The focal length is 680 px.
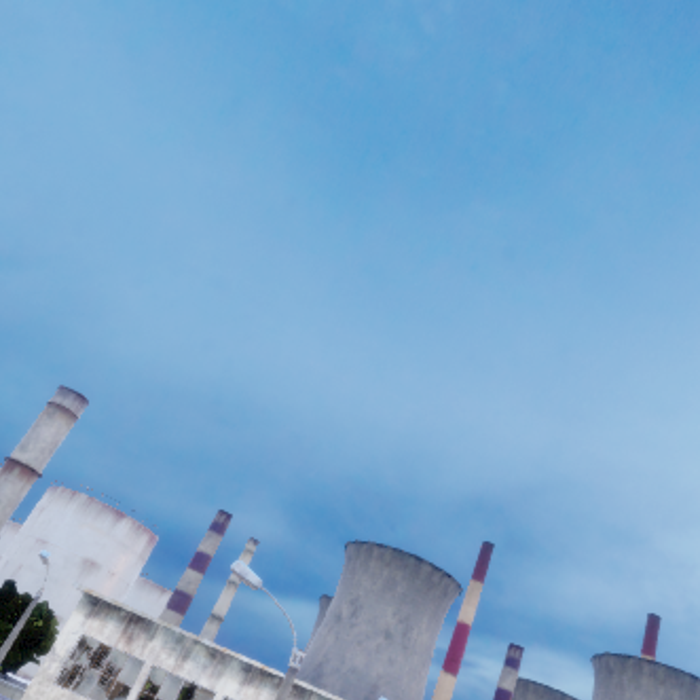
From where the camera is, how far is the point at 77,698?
34.4 metres

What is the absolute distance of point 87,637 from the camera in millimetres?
39824

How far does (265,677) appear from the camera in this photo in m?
35.8

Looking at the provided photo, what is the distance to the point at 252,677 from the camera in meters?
35.8

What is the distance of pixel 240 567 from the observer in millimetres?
16794

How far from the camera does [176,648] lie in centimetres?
3610

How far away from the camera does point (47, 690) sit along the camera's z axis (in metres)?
34.5
